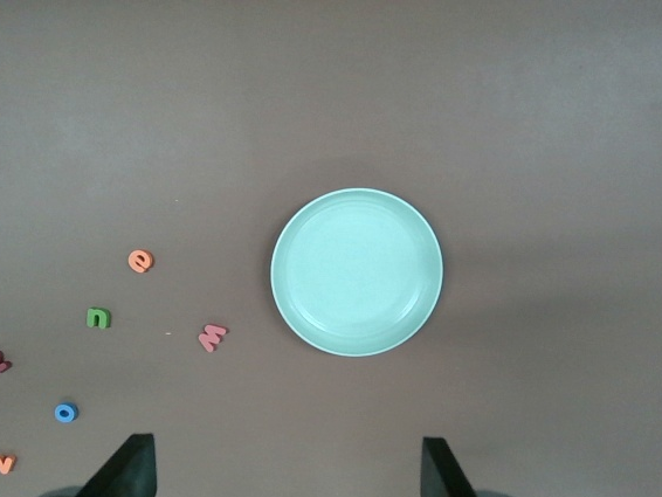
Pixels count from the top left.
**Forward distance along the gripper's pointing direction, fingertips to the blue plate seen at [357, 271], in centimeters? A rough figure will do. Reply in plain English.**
Moving straight along its axis, the tool tip reaches the level of the blue plate seen at [357, 271] after 38 cm.

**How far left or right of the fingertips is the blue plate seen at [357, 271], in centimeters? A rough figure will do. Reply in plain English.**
Laterally, the blue plate seen at [357, 271] lies away from the gripper tips by 6 cm to the right.

